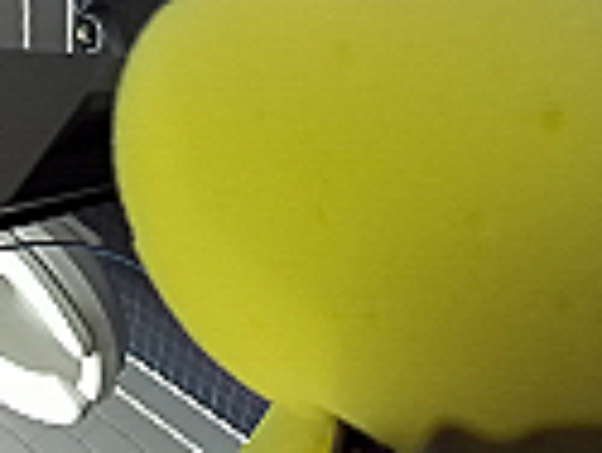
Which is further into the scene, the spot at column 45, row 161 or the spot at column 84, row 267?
spot at column 84, row 267
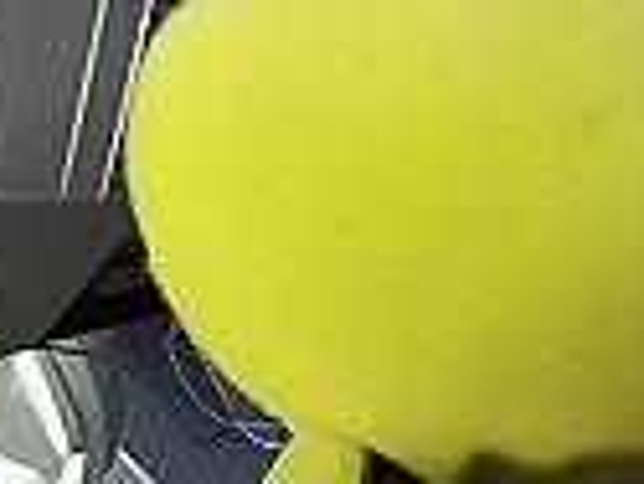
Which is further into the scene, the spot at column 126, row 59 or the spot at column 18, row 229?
spot at column 126, row 59
